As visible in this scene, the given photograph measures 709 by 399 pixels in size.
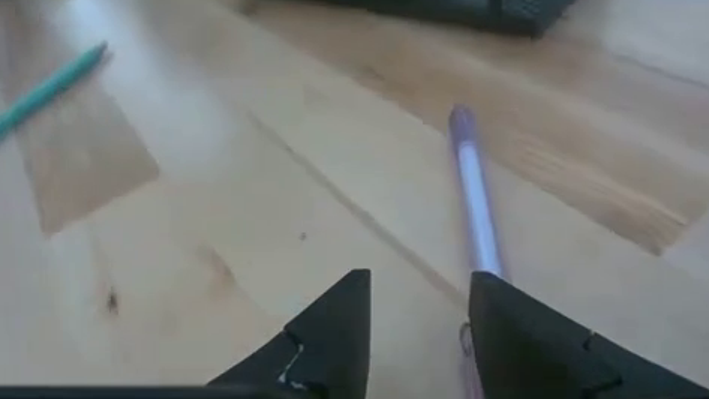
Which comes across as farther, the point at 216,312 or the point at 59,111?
the point at 59,111

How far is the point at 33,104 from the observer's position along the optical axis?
25.7 cm

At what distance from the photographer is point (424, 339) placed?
0.118m

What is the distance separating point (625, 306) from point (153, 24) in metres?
0.310

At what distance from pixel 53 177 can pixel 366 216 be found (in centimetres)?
14.2

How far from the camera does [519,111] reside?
17.4 cm

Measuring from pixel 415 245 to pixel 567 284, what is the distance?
0.137ft

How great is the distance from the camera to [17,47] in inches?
13.18

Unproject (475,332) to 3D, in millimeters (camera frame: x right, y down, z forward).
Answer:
(25, 27, 98)

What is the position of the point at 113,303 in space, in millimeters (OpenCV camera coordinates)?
(-73, 32, 149)

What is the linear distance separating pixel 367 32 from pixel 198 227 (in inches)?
5.34

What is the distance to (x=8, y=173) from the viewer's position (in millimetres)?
218

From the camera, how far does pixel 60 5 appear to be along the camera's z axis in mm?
386

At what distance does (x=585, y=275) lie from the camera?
4.74 inches

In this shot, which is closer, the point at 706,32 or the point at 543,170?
the point at 543,170

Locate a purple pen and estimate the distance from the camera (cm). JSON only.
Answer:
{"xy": [471, 195], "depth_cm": 14.6}

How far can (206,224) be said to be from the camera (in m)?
0.166

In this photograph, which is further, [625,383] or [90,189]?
[90,189]
